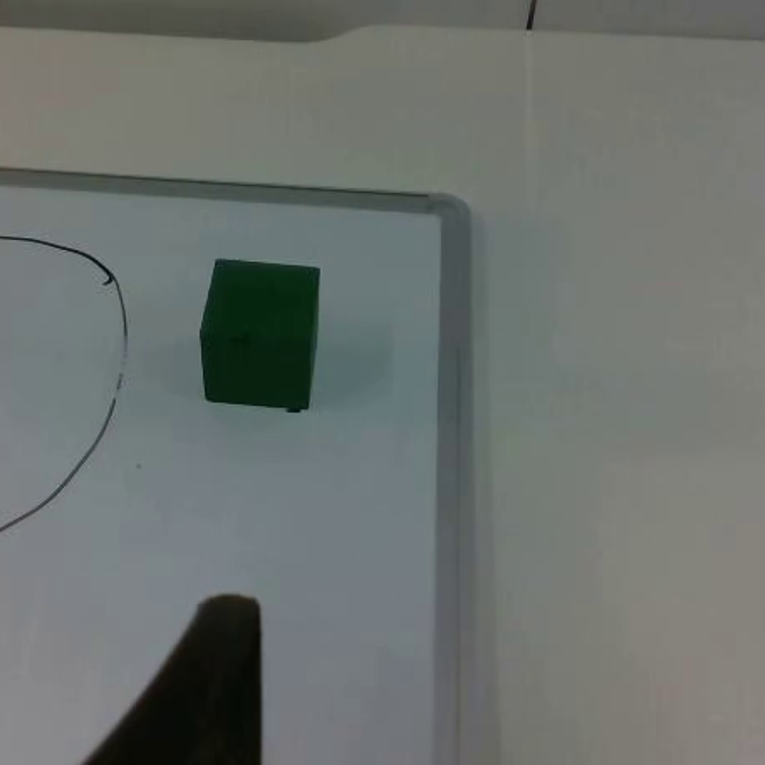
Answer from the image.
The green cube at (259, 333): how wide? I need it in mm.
Looks like 51 mm.
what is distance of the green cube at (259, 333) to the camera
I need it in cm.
Close to 44.8 cm.
